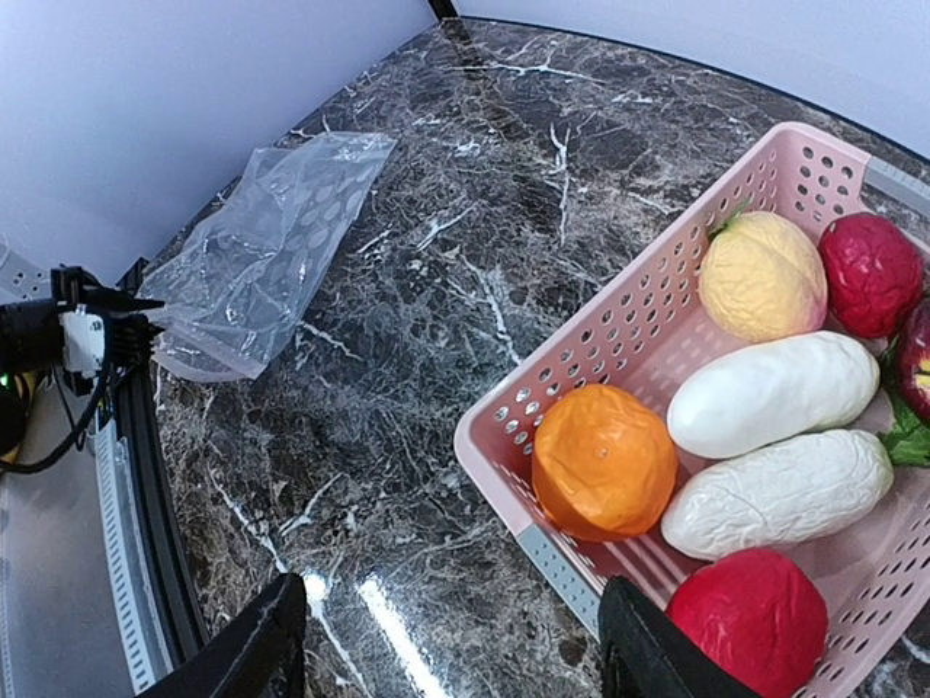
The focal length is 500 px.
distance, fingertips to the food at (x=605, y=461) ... 15.1 centimeters
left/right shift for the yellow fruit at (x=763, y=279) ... 15.9 centimeters right
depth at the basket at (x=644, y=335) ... 28.1 centimeters
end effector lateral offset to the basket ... 11.3 centimeters right
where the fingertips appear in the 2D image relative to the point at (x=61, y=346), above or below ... below
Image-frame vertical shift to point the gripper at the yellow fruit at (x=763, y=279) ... up
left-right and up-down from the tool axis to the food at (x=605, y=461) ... 7.2 centimeters right, then 5.8 centimeters down
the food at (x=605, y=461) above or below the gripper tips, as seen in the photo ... above
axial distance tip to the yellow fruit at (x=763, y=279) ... 15.2 centimeters
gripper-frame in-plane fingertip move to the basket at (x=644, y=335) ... 11.3 centimeters right, then 2.6 centimeters down
